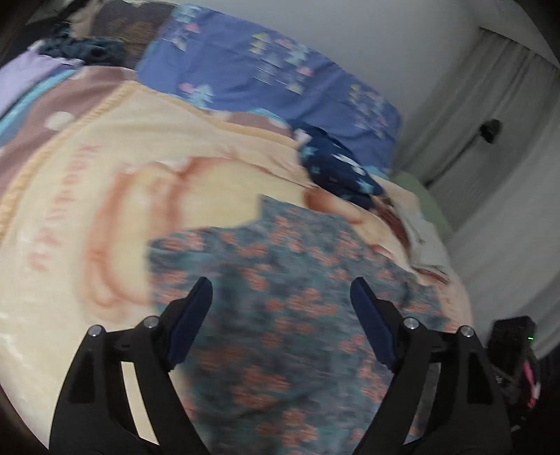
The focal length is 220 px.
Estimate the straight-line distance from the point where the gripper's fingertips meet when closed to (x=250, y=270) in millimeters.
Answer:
101

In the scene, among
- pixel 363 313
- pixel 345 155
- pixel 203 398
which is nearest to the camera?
pixel 363 313

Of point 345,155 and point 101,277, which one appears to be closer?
point 101,277

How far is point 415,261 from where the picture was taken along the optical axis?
443 millimetres

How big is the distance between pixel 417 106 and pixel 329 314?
182.0 centimetres

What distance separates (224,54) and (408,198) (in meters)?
1.04

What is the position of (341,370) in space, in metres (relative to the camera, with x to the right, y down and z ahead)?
(0.068, 0.166, 0.193)

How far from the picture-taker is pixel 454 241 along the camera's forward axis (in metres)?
1.03

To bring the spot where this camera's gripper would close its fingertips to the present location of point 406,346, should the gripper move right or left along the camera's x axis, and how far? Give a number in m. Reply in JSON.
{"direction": "right", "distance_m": 0.047}

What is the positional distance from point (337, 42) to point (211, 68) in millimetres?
755

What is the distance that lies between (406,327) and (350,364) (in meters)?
0.19

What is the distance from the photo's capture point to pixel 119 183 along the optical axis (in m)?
0.21

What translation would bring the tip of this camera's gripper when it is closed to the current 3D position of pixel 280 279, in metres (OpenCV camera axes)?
(0.000, 0.031, 0.110)

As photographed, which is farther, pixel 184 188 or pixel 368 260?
pixel 368 260

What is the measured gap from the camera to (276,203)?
12.52 inches

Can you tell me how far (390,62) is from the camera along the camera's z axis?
1011 mm

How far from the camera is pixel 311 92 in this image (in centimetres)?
93.0

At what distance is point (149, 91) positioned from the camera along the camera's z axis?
43.6cm

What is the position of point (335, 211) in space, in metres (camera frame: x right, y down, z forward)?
(0.109, -0.020, 0.420)

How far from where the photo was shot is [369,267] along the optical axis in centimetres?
35.8

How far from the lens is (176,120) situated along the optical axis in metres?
0.44

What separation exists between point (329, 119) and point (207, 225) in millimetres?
1016

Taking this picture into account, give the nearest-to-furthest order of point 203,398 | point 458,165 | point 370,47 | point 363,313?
point 363,313
point 203,398
point 370,47
point 458,165

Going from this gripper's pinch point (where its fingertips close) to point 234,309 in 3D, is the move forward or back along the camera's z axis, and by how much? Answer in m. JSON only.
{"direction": "forward", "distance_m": 0.058}

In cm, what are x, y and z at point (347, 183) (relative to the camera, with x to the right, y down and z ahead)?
(16.7, -9.6, 52.1)

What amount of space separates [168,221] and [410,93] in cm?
178.9

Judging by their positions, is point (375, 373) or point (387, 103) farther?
point (387, 103)
